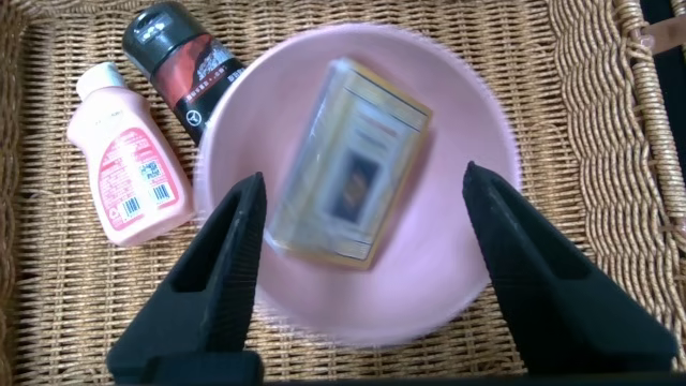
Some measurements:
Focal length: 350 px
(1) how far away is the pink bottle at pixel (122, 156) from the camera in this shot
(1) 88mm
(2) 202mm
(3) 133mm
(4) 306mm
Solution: (2)
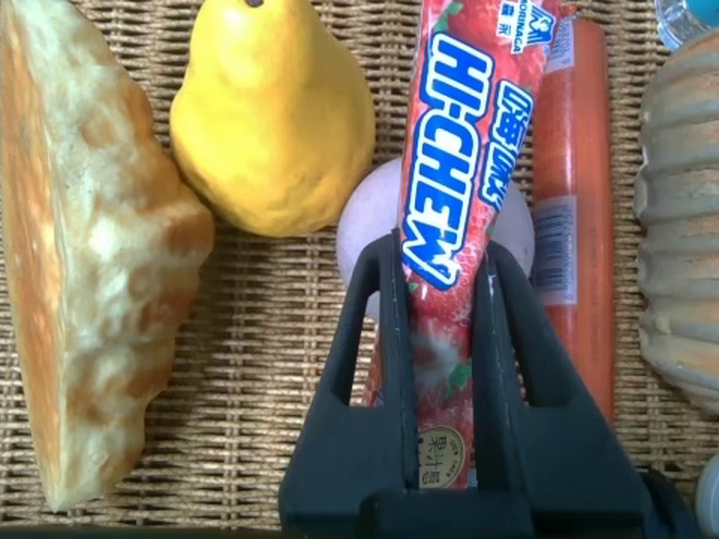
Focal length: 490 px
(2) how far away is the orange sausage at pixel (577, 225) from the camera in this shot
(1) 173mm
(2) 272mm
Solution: (1)
